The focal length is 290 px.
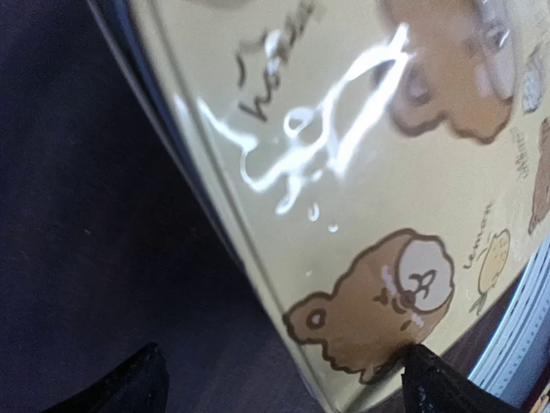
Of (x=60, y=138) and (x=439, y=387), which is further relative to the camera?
(x=60, y=138)

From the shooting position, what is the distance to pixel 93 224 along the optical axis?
0.109 metres

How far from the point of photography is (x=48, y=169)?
9.9cm

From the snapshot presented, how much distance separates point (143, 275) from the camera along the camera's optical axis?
0.119 metres

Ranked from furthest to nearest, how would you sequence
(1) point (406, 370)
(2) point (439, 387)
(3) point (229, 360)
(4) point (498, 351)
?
(4) point (498, 351)
(3) point (229, 360)
(1) point (406, 370)
(2) point (439, 387)

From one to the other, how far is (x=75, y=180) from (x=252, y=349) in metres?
0.119

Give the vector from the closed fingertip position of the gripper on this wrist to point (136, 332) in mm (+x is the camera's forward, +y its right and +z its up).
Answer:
(28, -72, -4)

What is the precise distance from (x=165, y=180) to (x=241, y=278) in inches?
2.22

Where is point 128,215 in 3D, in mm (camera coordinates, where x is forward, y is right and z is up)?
(113, -66, 0)

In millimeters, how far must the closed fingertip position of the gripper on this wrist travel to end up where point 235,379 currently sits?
66

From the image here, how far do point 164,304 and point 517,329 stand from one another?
34.4 centimetres

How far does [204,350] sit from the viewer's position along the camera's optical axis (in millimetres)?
133

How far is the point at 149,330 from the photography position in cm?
12.3

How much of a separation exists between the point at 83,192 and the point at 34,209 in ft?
0.093

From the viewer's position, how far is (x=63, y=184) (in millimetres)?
102

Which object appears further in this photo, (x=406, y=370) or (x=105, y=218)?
(x=105, y=218)

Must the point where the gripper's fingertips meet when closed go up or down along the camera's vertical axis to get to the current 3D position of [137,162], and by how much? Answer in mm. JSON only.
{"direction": "up", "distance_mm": 75}

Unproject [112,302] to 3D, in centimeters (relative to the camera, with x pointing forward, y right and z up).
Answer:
(11.6, -8.0, -4.1)

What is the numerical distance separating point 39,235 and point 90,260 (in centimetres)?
2.9

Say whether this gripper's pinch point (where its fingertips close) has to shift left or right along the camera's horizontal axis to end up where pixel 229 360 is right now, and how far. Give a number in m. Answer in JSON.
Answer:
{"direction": "left", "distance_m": 0.029}

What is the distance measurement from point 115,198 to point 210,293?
6.1 cm

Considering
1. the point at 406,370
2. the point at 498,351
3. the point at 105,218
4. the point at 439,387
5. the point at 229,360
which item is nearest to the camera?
the point at 439,387

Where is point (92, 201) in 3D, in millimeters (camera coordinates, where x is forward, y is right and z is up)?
(107, -83, 6)

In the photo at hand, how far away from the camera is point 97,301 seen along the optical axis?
114 millimetres

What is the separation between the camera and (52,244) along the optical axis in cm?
10.4

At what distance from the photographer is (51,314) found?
0.351 feet

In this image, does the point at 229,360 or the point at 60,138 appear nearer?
the point at 60,138
